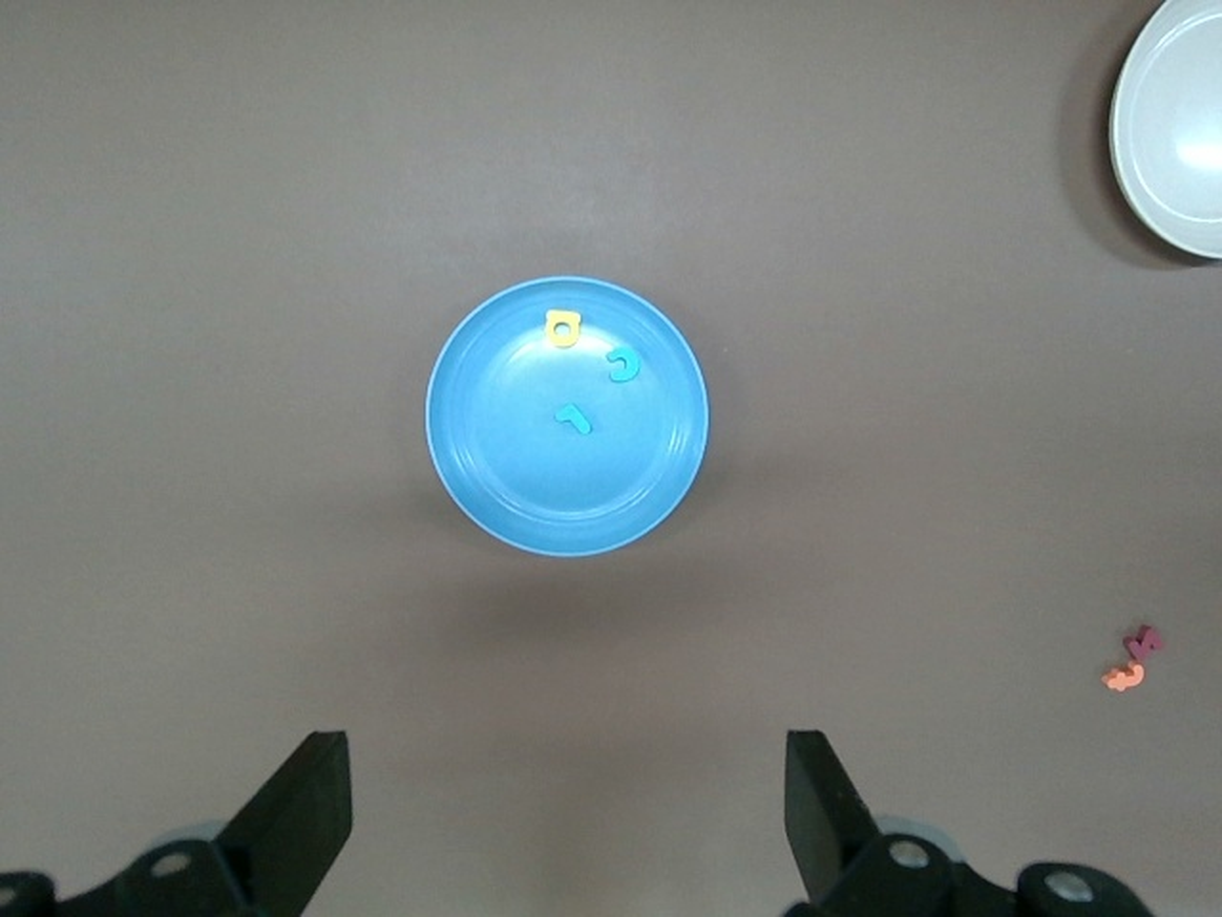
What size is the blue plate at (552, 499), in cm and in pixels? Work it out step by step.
Physical size ≈ 19.8 cm
Edge pixels: (426, 417), (709, 417)
Size in pixels = 709 - 426 = 283 px
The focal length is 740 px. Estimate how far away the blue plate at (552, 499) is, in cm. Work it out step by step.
Depth = focal length * physical size / size in pixels = 740 * 19.8 / 283 = 51.8 cm
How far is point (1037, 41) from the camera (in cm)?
51.3
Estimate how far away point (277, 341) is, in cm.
52.0
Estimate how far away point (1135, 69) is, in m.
0.503
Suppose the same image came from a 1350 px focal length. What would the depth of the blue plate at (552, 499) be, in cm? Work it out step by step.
Depth = focal length * physical size / size in pixels = 1350 * 19.8 / 283 = 94.5 cm
